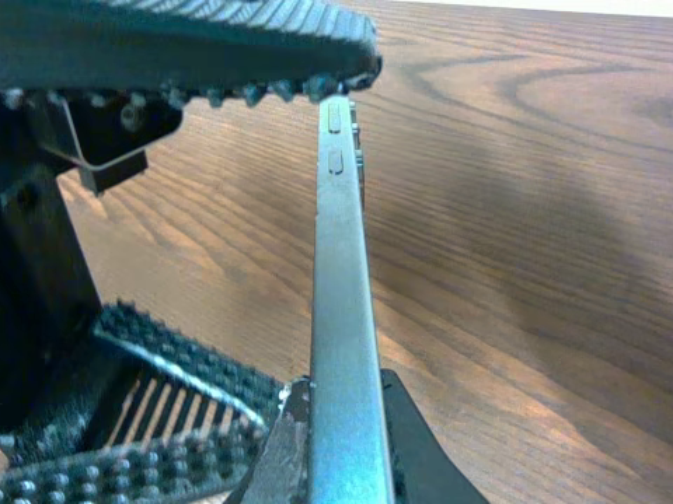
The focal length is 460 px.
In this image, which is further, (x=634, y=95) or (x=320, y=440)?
(x=634, y=95)

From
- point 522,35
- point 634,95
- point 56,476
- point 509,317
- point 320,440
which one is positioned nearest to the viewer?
point 320,440

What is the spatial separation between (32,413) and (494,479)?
0.21 metres

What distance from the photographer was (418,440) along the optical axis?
0.07 metres

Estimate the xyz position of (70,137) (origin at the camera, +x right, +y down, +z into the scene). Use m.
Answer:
(-0.074, -0.032, 0.126)

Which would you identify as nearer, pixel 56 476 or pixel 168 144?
pixel 56 476

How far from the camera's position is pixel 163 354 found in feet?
0.40

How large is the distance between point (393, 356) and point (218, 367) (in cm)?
17.8

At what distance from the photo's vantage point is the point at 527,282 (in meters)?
0.28

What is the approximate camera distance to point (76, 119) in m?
0.12

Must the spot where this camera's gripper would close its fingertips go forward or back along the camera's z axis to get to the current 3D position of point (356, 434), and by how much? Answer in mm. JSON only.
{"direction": "back", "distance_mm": 28}

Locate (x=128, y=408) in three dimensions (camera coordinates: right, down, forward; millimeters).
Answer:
(-55, 42, 120)

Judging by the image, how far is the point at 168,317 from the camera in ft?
1.14

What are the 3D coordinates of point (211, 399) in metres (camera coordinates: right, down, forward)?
(-0.032, 0.038, 0.116)

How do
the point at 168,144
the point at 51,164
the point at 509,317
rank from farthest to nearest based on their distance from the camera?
1. the point at 168,144
2. the point at 509,317
3. the point at 51,164

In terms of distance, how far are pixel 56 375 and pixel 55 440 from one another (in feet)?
0.06

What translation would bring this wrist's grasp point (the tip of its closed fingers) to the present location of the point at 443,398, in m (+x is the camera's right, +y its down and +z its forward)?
(0.063, 0.050, 0.168)

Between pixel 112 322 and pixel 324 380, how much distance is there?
85 millimetres

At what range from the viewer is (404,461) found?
2.55 inches

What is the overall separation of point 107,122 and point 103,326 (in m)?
0.06

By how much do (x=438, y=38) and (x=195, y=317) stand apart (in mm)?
326

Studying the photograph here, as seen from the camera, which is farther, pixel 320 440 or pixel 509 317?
pixel 509 317

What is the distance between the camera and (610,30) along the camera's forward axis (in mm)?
366

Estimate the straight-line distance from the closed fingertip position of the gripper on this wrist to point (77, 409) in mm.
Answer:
67

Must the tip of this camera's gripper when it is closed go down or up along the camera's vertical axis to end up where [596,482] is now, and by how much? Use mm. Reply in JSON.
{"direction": "down", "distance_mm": 79}

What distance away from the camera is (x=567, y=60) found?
0.36 metres

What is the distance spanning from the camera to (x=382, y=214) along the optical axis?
0.34 m
